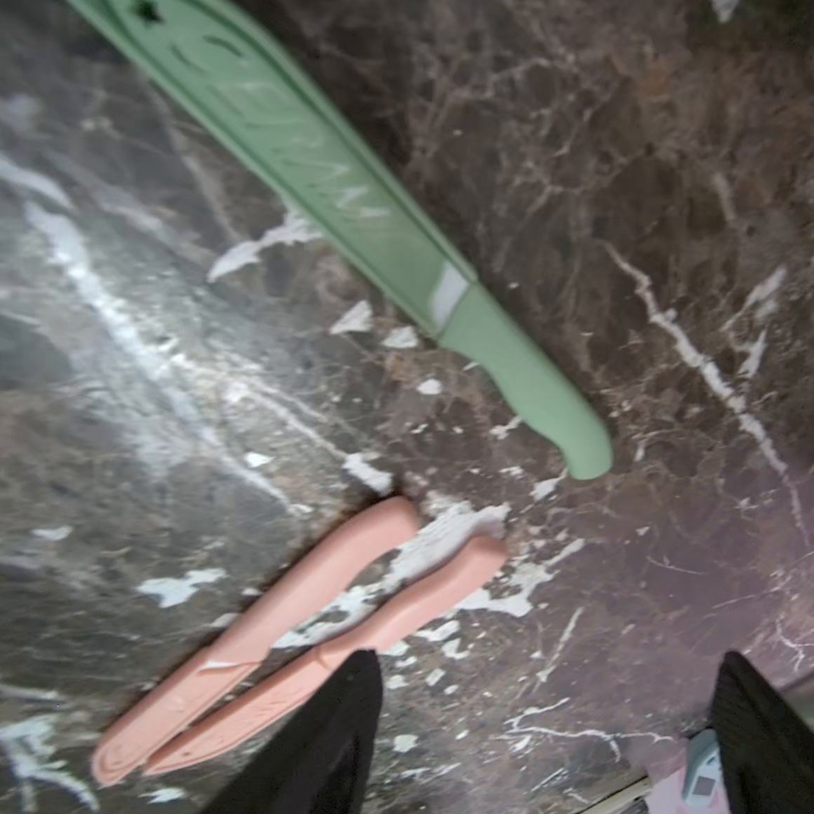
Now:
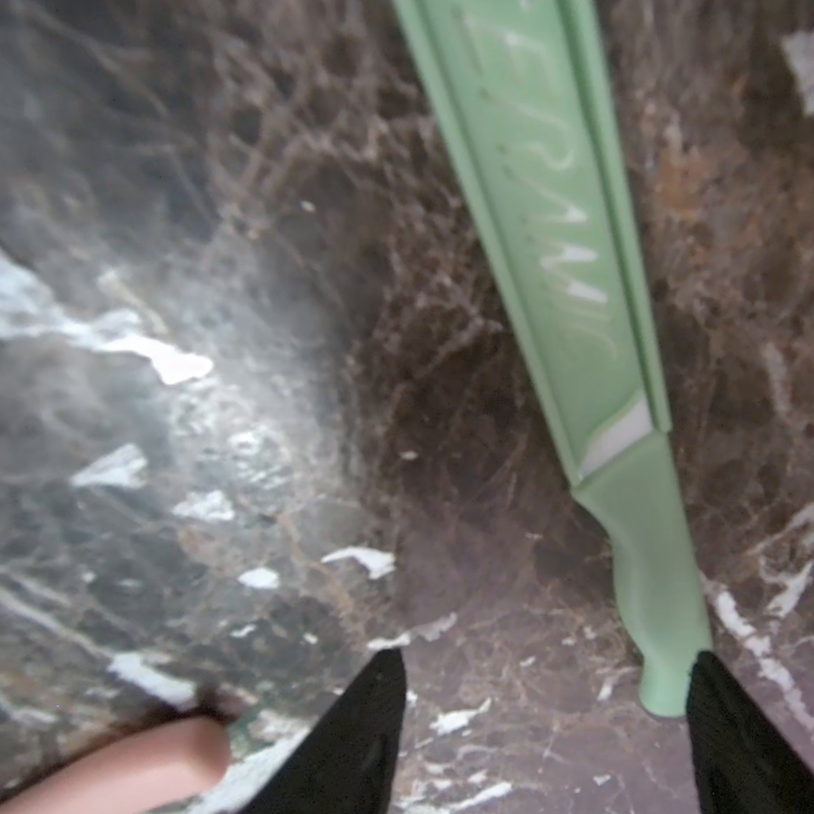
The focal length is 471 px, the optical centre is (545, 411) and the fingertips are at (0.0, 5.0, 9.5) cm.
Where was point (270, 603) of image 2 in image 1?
[435, 405]
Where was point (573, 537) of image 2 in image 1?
[611, 332]
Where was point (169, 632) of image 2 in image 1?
[378, 434]
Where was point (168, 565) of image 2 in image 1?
[379, 384]
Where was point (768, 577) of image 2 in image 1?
[737, 347]
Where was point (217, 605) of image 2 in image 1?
[405, 410]
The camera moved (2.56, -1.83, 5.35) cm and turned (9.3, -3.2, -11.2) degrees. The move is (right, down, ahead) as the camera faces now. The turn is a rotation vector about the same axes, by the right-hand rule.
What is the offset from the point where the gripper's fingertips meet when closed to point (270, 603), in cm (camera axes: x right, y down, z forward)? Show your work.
Same point in image 1: (435, 405)
Lens distortion: small
Without the rotation = (435, 405) rotated by (-9.3, 3.2, 11.2) degrees = (457, 462)
Parallax in x = 457 - 270 = 187 px
Pixels from centre = 457 - 545 = -88 px
Depth = (focal length * move right - pixels from centre * move ahead) / parallax = (471 * 2.56 - (-88) * 5.35) / 187 = (1205.76 - (-470.8)) / 187 = 1676.56 / 187 = 9.0 cm
Right of the camera: about -5.2 cm
Down from the camera: about 3.4 cm
Offset = (right, down, depth) - fingertips = (-5.2, 3.4, 9.0) - (0.0, 5.0, 9.5) = (-5.2, -1.6, -0.5) cm
Between the fingers? no
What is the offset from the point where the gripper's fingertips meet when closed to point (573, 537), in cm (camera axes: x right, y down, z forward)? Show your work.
Same point in image 1: (611, 332)
Lens distortion: small, but non-square pixels can throw off triangulation
Depth: about 9.7 cm
Right of the camera = (x - centre x) * depth / focal length = (573 - 545) * 9.7 / 471 = 0.6 cm
Down from the camera = (y - centre y) * depth / focal length = (537 - 411) * 9.7 / 471 = 2.6 cm
Offset = (right, down, depth) - fingertips = (0.6, 2.6, 9.7) - (0.0, 5.0, 9.5) = (0.6, -2.4, 0.2) cm
Between the fingers? no
